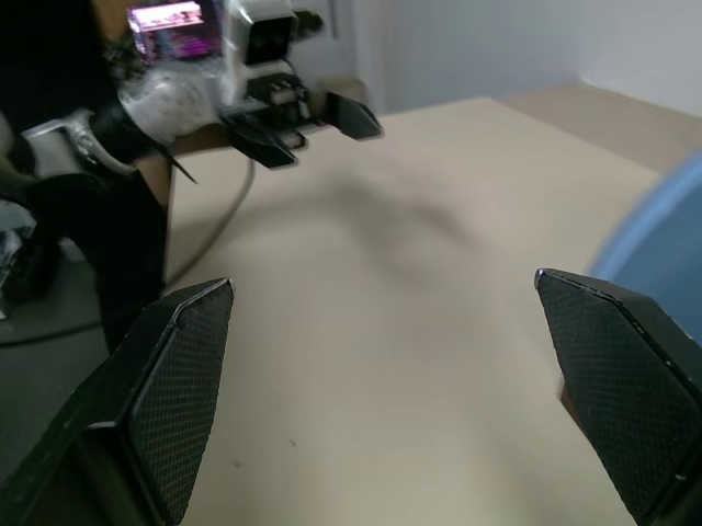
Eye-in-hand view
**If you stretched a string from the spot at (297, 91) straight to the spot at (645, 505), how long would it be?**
around 35.3 cm

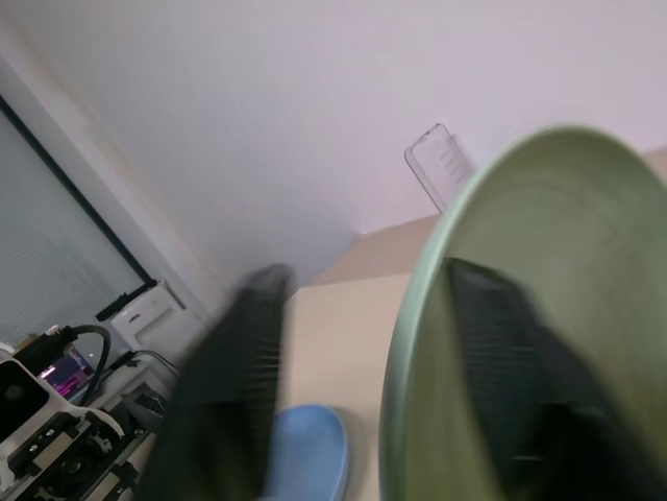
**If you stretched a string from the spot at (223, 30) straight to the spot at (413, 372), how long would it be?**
around 96.2 cm

